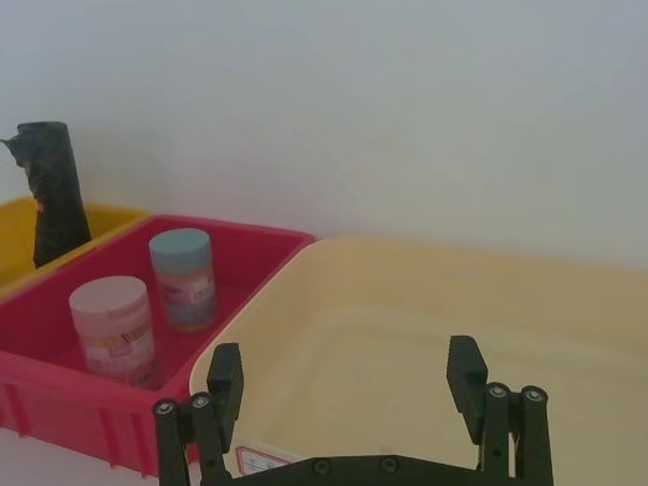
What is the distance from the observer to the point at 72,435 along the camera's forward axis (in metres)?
0.30

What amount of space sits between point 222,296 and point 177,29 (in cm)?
23.9

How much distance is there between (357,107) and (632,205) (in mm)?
211

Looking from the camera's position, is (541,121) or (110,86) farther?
(110,86)

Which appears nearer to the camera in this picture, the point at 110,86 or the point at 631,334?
the point at 631,334

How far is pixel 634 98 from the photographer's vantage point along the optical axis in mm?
311

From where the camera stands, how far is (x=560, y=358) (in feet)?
1.24

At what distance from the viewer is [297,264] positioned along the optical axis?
39.8 centimetres

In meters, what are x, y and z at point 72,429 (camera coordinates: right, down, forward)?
(-0.155, 0.115, 0.294)

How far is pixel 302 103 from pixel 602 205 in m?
0.24

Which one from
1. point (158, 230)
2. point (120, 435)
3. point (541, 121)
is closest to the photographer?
point (120, 435)

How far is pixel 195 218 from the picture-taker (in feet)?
1.60

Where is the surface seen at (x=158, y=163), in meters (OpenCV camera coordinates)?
(-0.165, -0.079, 0.490)

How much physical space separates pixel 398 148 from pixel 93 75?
0.30m

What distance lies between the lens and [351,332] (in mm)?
419

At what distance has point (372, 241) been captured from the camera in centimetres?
42.1

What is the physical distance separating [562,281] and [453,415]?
0.454 ft

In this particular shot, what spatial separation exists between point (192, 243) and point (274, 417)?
15.4 cm

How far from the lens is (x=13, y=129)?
544 mm

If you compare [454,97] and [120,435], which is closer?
[120,435]

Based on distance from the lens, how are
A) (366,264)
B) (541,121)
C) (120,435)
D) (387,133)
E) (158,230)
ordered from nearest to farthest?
(120,435) → (541,121) → (387,133) → (366,264) → (158,230)

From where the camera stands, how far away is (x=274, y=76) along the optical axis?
15.84 inches

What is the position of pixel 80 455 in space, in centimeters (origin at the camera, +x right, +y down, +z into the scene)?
(-15.5, 13.5, 30.3)
